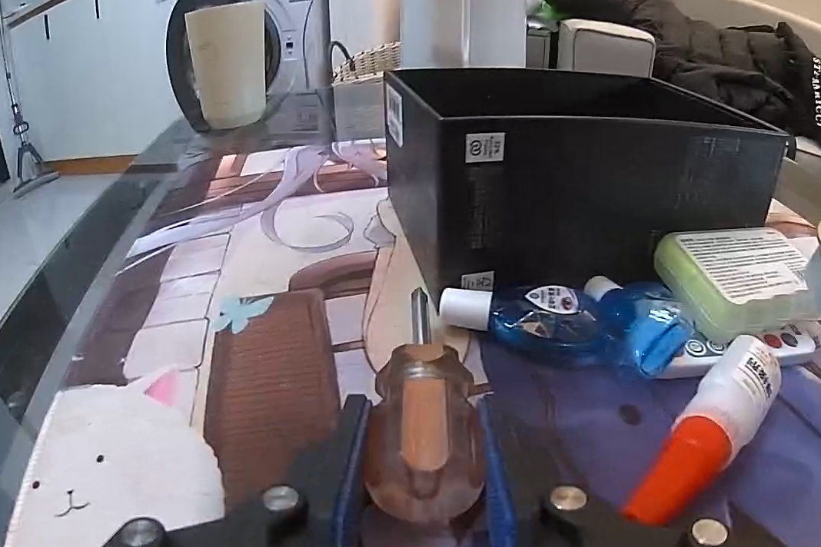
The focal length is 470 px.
Q: If the photo is trimmed a little at a time from the bottom, which of the orange-red cap located at (696,453) or the white cap located at (460,307) gets cut off first?
A: the orange-red cap
Q: If the photo were rotated 360 degrees, which side would the blue bottle located at (546,321) end up on, right or left?
A: right
Q: If columns are counted from the image's left edge, is the white cap located at (460,307)'s column number minus the orange-red cap located at (696,453)'s positive or negative?
A: negative
Q: With the camera turning rightward, would whatever is at the centre of the current view leave the shot earlier or later than the orange-red cap located at (696,453)?
A: earlier
